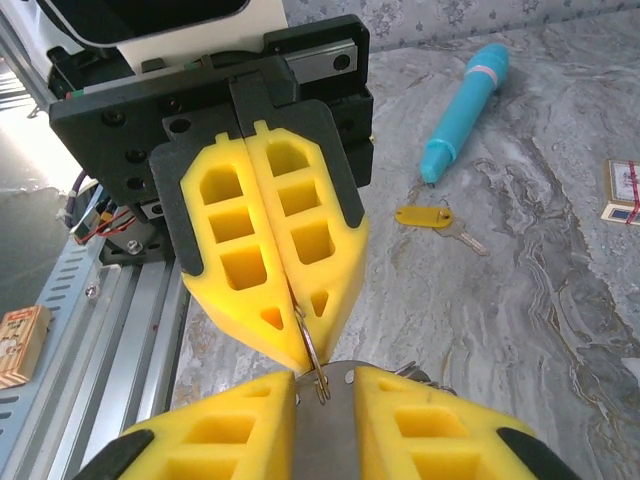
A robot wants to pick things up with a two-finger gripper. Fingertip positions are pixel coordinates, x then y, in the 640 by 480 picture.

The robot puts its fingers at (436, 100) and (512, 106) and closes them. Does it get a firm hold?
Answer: Yes

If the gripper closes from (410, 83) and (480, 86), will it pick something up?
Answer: No

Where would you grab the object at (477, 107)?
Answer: [[440, 115], [489, 123]]

